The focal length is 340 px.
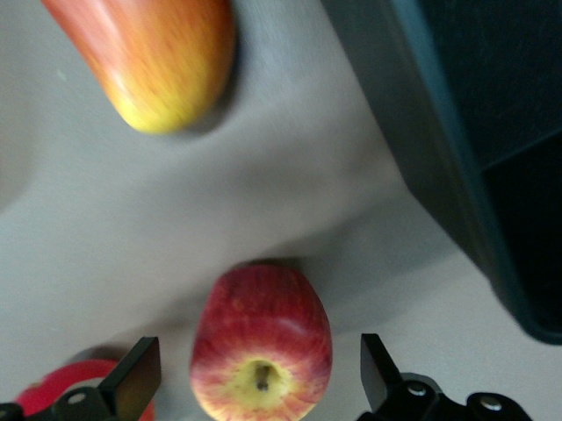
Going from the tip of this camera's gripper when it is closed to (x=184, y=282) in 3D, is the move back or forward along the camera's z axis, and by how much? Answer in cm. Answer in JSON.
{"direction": "forward", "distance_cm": 3.0}

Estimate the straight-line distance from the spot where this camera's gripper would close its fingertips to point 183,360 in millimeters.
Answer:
77

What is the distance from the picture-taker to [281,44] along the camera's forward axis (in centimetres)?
15.5

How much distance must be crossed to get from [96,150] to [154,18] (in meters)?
0.089

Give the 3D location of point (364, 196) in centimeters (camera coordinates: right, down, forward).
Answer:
(4.2, -1.0, 17.8)

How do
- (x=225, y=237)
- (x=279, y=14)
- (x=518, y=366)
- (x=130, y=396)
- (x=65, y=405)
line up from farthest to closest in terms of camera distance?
(x=518, y=366)
(x=225, y=237)
(x=279, y=14)
(x=130, y=396)
(x=65, y=405)

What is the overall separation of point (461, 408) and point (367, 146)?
115 mm

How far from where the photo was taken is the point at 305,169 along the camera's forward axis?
0.569 ft

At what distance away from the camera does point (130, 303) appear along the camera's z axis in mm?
198

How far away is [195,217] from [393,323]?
132mm

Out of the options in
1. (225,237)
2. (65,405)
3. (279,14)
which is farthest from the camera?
(225,237)

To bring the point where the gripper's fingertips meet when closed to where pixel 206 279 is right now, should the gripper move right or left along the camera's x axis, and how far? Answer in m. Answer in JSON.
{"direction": "left", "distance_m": 0.033}

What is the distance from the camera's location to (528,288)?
104mm

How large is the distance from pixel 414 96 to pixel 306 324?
0.102m

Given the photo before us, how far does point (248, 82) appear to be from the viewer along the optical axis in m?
0.159

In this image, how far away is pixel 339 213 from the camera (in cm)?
18.1

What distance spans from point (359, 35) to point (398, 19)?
0.057m

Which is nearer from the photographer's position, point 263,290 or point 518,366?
point 263,290

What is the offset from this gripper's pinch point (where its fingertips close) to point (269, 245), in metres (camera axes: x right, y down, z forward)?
(0.002, -0.045, 0.023)

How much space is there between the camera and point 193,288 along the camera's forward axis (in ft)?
0.641

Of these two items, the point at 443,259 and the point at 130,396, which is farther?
the point at 443,259

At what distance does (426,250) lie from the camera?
18.9 cm

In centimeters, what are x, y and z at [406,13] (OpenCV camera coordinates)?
(2.4, -3.9, 6.6)

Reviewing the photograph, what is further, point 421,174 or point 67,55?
point 67,55

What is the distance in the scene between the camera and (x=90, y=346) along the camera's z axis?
0.208 meters

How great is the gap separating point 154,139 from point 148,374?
4.22 inches

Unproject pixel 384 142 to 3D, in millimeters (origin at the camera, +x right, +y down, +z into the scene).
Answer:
(50, -36, 169)
